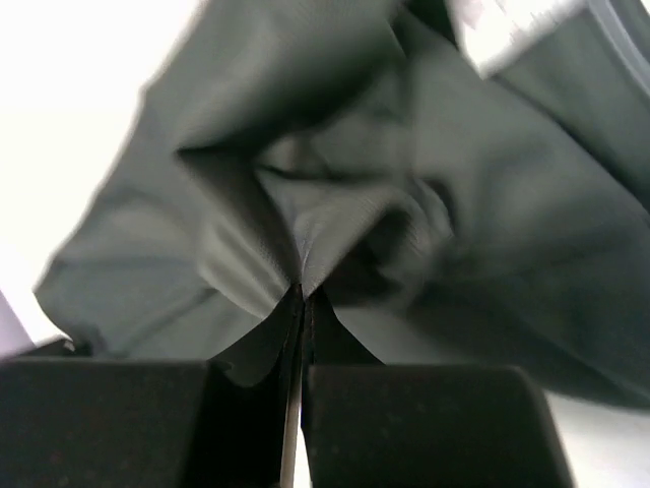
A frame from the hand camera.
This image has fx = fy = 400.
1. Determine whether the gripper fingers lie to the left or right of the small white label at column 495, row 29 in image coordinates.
Left
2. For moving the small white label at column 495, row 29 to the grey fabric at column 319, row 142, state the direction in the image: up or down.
Down
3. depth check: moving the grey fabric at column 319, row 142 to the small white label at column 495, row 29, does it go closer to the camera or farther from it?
Closer
